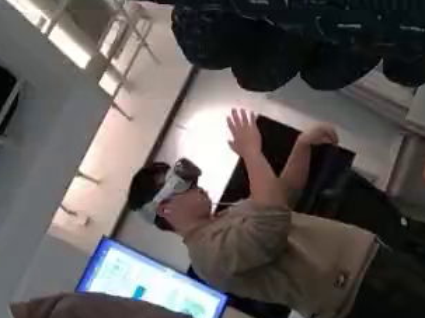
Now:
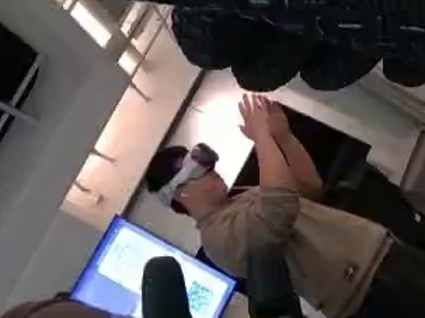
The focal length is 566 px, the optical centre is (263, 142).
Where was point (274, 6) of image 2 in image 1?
on the gripper
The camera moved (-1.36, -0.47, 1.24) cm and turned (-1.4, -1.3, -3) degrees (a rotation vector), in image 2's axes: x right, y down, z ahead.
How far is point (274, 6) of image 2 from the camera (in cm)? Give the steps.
Match in image 1: it moves with the camera, so can't triangulate
Estimated depth ≈ 8.3 cm
